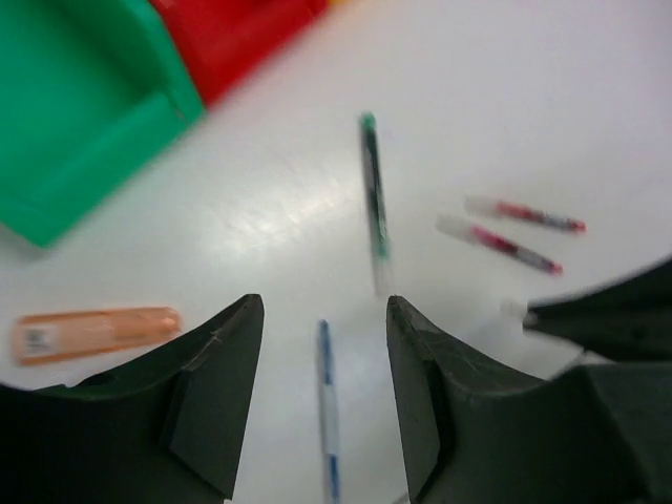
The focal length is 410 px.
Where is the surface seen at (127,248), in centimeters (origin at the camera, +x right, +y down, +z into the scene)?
(-12.8, -0.5, 24.8)

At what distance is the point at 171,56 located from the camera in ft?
0.693

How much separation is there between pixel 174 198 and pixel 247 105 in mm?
82

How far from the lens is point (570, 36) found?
41.8cm

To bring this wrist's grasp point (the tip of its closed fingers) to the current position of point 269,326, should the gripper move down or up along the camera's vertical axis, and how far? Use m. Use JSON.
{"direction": "down", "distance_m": 0.030}

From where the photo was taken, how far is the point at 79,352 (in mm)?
226

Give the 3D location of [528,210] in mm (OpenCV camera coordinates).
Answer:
(175, -43, 376)

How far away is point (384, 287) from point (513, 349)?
0.139 metres

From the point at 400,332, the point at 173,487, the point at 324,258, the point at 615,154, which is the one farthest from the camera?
the point at 615,154

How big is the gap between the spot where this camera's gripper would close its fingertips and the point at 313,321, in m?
0.143

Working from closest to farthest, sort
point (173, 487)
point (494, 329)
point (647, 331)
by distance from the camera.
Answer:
point (173, 487) → point (647, 331) → point (494, 329)

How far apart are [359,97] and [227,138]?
109 mm

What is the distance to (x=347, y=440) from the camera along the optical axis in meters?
0.292

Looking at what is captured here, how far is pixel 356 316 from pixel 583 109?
1.077 ft

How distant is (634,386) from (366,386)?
11.02 inches

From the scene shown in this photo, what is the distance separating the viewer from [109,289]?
0.242 m

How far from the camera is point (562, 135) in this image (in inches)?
15.83

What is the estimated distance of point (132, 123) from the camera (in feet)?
0.705

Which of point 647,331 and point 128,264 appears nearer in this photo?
point 647,331

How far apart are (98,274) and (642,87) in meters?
0.568

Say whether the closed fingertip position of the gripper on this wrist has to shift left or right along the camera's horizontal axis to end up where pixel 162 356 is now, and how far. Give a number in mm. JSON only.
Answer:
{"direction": "left", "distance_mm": 33}

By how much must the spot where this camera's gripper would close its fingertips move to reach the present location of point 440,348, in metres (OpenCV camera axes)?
(0.029, 0.004, -0.057)

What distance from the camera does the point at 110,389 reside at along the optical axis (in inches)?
2.62

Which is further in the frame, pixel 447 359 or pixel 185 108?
pixel 185 108

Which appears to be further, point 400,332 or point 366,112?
point 366,112

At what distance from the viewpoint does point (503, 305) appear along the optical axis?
0.356m

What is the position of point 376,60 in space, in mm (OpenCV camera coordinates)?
(30, -157, 325)
